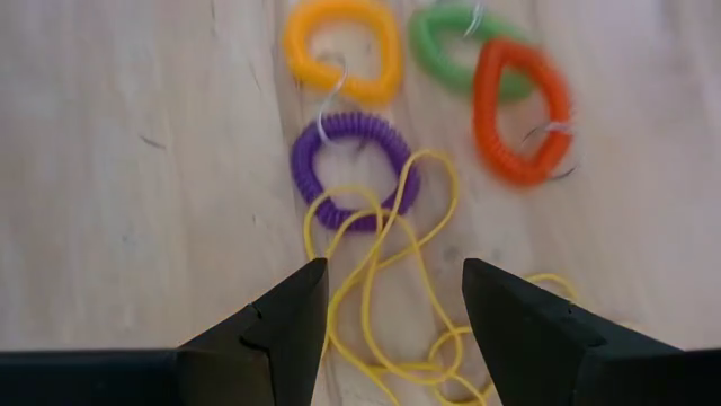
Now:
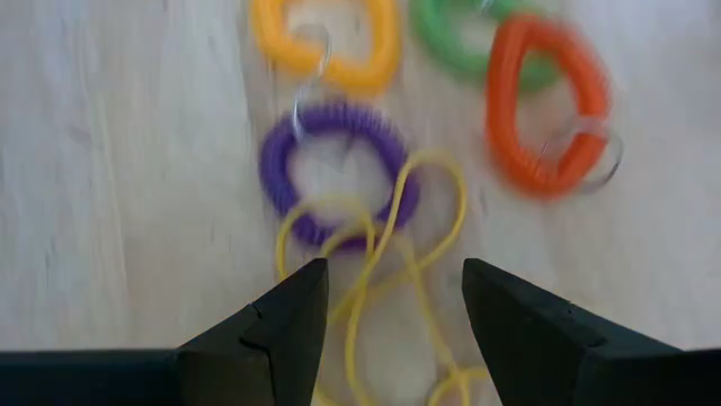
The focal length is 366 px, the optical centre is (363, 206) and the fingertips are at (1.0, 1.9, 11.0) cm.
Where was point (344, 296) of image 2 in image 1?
[358, 267]
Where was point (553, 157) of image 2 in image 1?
[528, 154]
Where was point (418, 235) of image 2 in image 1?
[419, 216]
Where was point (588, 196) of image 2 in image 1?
[559, 185]
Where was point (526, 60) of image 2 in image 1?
[504, 76]
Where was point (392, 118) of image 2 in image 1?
[397, 125]
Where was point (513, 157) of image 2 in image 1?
[495, 153]
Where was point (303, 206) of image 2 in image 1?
[325, 195]
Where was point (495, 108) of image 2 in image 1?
[479, 114]
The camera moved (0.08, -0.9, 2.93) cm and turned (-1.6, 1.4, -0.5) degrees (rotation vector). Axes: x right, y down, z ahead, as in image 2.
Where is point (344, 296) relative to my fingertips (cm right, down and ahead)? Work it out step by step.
In image 1: (358, 267)
Lens distortion: small
Without the rotation = (358, 267) rotated by (1.6, -1.4, 0.5) degrees = (349, 256)
Disparity in y = 256 - 296 = -40 px
Pixels from centre = 256 - 206 = 50 px
Depth = (focal length * move down - pixels from centre * move ahead) / disparity = (366 * (-0.9) - 50 * 2.93) / (-40) = (-329.4 - 146.5) / (-40) = -475.9 / (-40) = 11.9 cm
Right of the camera = (x - centre x) * depth / focal length = (344 - 363) * 11.9 / 366 = -0.6 cm
Down from the camera = (y - centre y) * depth / focal length = (296 - 206) * 11.9 / 366 = 2.9 cm
Offset = (right, down, depth) - fingertips = (-0.6, 2.9, 11.9) - (1.0, 1.9, 11.0) = (-1.6, 1.0, 0.9) cm
Between the fingers? maybe
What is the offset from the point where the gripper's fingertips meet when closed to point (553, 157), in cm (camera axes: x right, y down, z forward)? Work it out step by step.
In image 1: (528, 154)
Lens distortion: small
Without the rotation = (528, 154) rotated by (1.6, -1.4, 0.5) degrees = (519, 146)
Disparity in x = 519 - 553 = -34 px
Pixels from centre = 519 - 363 = 156 px
Depth = (focal length * move right - pixels from centre * move ahead) / disparity = (366 * 0.08 - 156 * 2.93) / (-34) = (29.28 - 457.08) / (-34) = -427.8 / (-34) = 12.6 cm
Right of the camera = (x - centre x) * depth / focal length = (553 - 363) * 12.6 / 366 = 6.5 cm
Down from the camera = (y - centre y) * depth / focal length = (157 - 206) * 12.6 / 366 = -1.7 cm
Offset = (right, down, depth) - fingertips = (6.5, -1.7, 12.6) - (1.0, 1.9, 11.0) = (5.5, -3.6, 1.6) cm
Between the fingers? no
